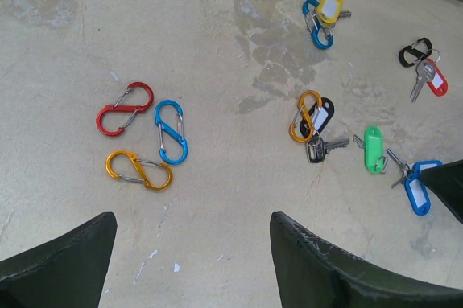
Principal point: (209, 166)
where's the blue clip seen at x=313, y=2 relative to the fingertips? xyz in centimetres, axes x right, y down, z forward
(11.0, -18.6, 15.6)
